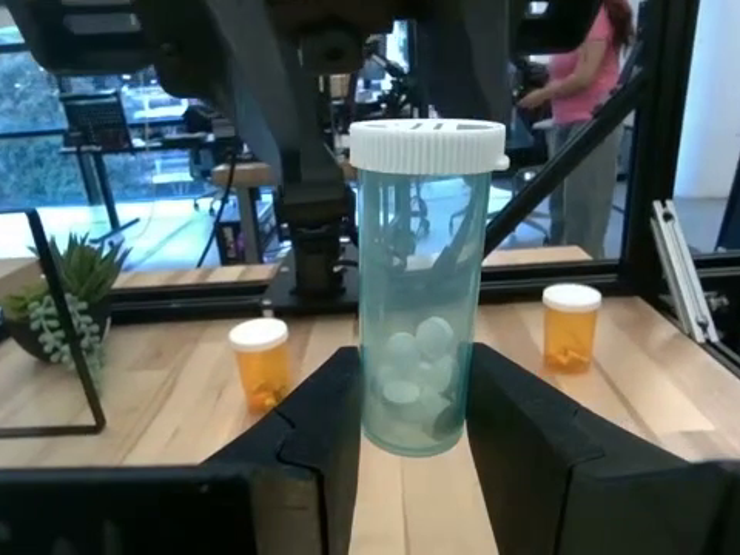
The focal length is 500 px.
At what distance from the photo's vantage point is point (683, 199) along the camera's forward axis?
359.0 centimetres

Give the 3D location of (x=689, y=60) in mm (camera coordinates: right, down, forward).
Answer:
(305, -207, 477)

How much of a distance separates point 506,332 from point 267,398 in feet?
0.802

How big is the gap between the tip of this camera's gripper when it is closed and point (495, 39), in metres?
0.076

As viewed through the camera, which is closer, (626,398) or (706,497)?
(706,497)

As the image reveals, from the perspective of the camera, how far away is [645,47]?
0.474 metres

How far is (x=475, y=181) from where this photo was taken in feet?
0.264

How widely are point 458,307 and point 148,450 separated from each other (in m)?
0.350

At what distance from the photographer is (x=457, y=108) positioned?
0.127 metres

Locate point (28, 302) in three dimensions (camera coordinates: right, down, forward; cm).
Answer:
(-33.2, 2.5, 47.6)

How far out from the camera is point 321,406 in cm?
7.5

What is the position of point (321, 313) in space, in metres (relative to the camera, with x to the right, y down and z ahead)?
(-0.055, 0.041, 0.563)

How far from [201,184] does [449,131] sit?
12.274 ft

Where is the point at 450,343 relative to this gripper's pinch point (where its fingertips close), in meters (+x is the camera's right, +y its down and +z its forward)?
(0.007, -0.008, -0.015)

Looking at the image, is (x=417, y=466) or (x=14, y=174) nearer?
(x=417, y=466)

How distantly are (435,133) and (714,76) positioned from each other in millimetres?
4116

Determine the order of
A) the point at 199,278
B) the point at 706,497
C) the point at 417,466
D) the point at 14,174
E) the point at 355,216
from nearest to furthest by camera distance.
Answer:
the point at 706,497, the point at 417,466, the point at 355,216, the point at 199,278, the point at 14,174

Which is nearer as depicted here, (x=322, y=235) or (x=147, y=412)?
(x=147, y=412)

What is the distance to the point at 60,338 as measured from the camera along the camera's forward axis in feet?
1.551

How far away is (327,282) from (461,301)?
0.479 m

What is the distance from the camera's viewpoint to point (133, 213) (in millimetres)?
3601

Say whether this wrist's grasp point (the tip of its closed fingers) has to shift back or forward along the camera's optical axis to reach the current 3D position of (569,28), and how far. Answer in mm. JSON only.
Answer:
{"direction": "forward", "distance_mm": 72}

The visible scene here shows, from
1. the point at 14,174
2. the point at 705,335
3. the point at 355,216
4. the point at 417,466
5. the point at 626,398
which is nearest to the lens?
the point at 417,466

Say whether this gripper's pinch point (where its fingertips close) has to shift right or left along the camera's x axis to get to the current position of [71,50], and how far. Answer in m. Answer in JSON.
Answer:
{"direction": "left", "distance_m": 0.099}

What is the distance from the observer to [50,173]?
355.0cm

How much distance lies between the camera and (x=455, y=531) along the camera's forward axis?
0.928 ft
